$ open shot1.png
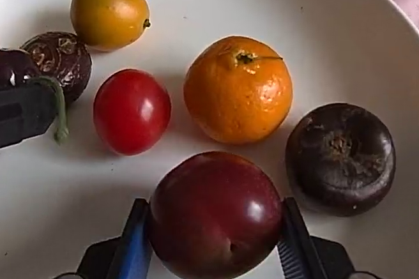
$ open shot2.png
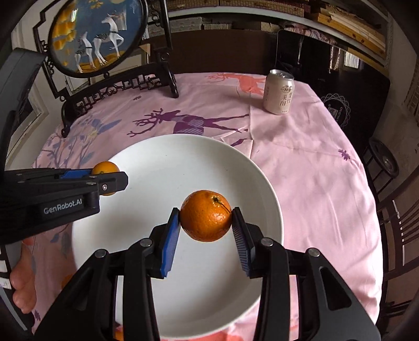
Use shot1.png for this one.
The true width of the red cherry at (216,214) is 3.9 centimetres.
